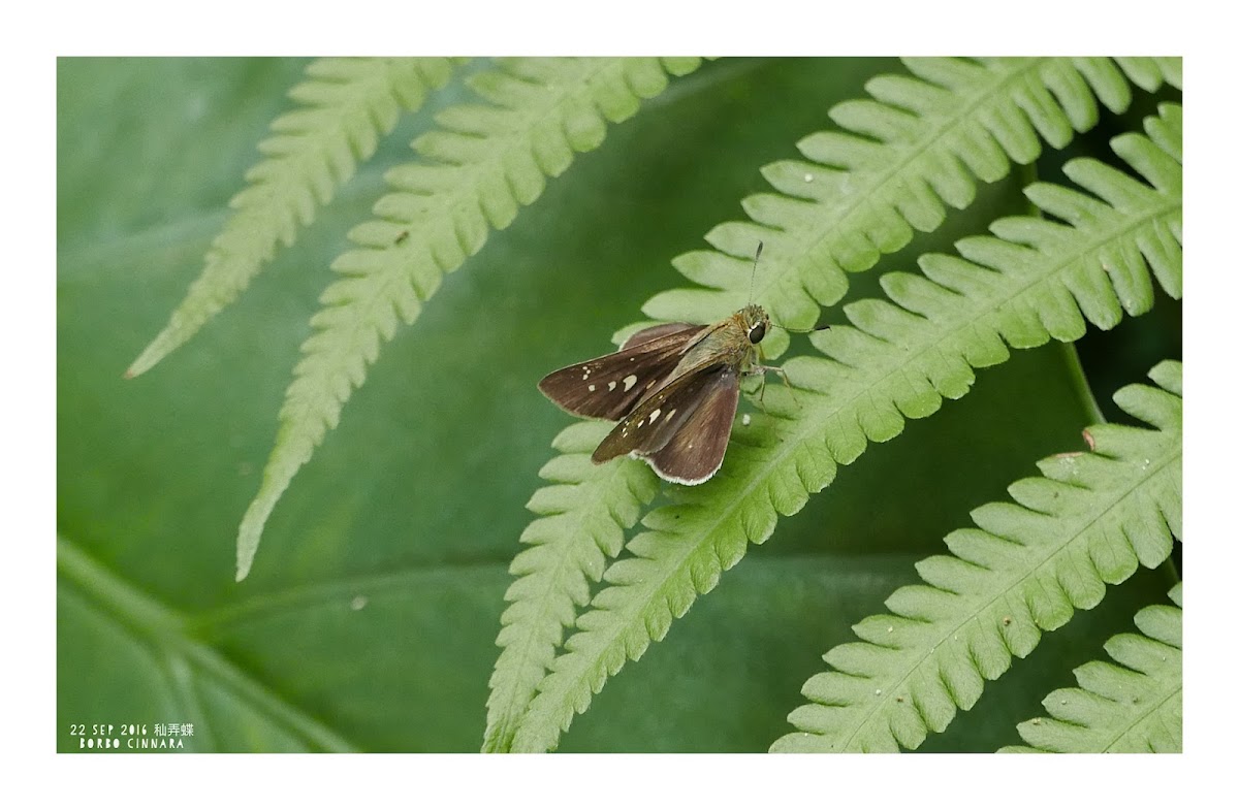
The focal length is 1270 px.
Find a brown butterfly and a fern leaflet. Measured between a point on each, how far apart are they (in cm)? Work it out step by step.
Brown butterfly: at (669, 391), depth: about 9.9 cm
Fern leaflet: at (885, 393), depth: about 10.0 cm
Gap across the image: about 1.7 cm
Depth gap = 10.0 - 9.9 = 0.1 cm
Straight-line distance = sqrt(gap across the image^2 + depth gap^2) = sqrt(1.7^2 + 0.1^2) = 1.7 cm
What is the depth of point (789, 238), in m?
0.105
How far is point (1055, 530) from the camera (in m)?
0.098
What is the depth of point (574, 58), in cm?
11.4
